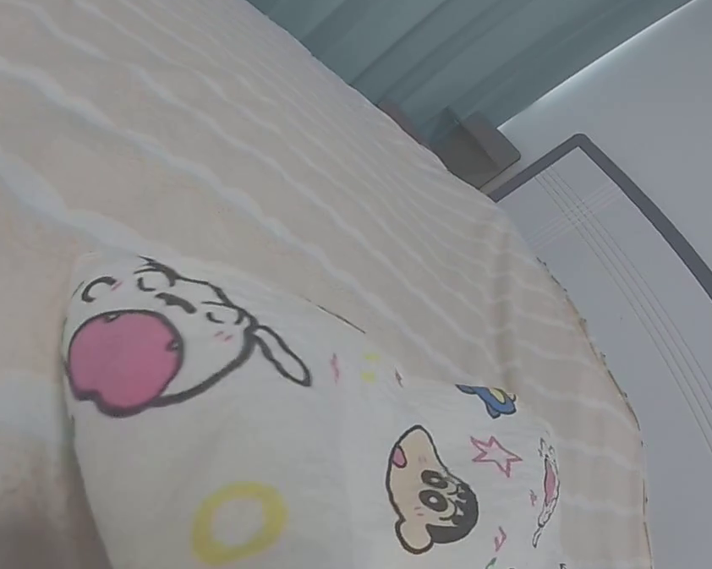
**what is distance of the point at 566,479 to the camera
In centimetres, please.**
~46.0 cm

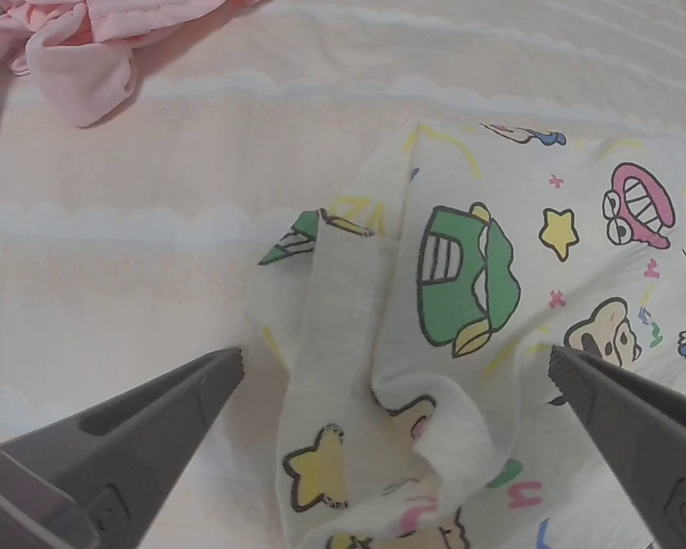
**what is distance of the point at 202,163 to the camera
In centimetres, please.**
~13.1 cm

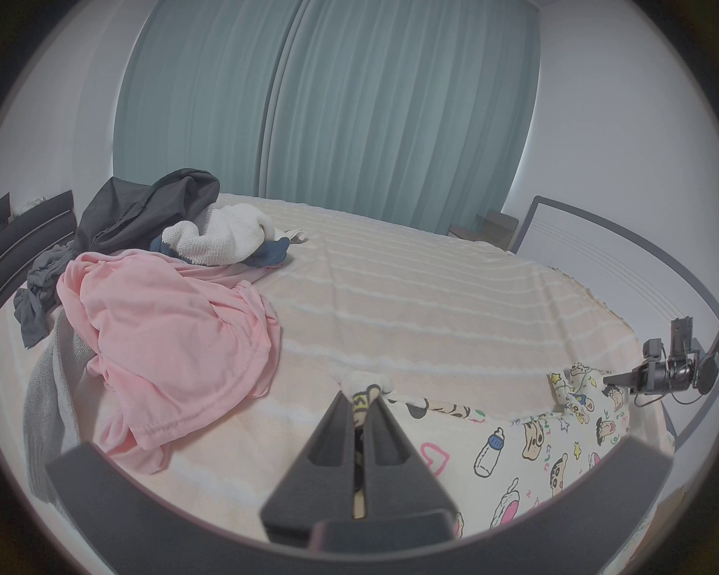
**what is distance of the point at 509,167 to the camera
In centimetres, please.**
~110.6 cm

